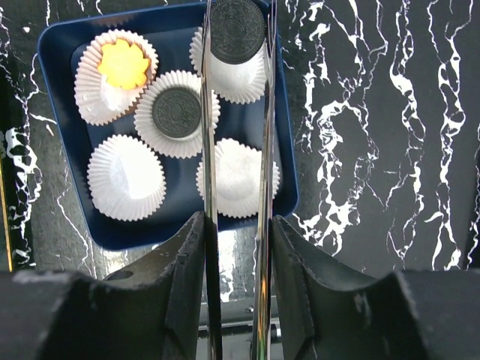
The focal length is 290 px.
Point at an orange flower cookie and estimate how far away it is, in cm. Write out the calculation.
Pixel: (124, 65)
Endpoints: (101, 60), (147, 68)
Size in the image = √((147 - 101)² + (68 - 60)²) = 47 px
Physical size ≈ 4.0 cm
Distance = focal length × physical size / size in the image = 290 × 4.0 / 47 = 24.7 cm
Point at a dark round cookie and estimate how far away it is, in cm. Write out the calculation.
Pixel: (175, 109)
Endpoints: (176, 88), (176, 138)
Size in the image = 138 - 88 = 50 px
Physical size ≈ 4.6 cm
Distance = focal length × physical size / size in the image = 290 × 4.6 / 50 = 26.7 cm
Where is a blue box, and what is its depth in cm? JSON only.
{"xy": [169, 26], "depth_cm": 26.4}
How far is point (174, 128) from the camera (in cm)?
27.7
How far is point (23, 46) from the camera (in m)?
0.262
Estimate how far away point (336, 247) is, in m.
0.335
